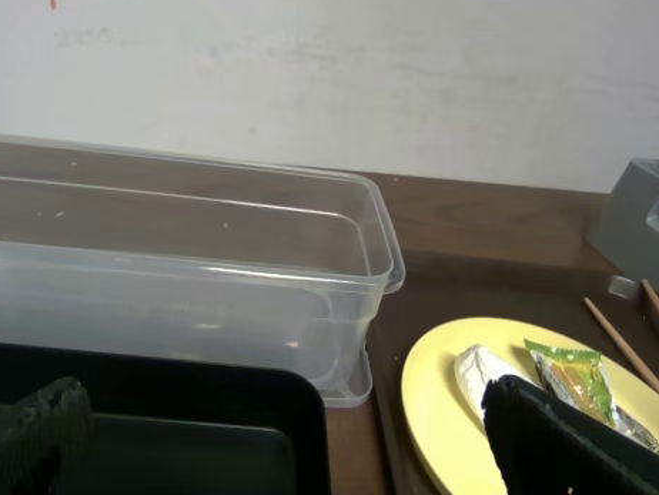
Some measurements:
Lining the jaws up with the pale yellow plate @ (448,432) requires a translation of 10 cm to the right and 16 cm down.
The fingertips would draw even with the pale yellow plate after a forward move of 13 cm.
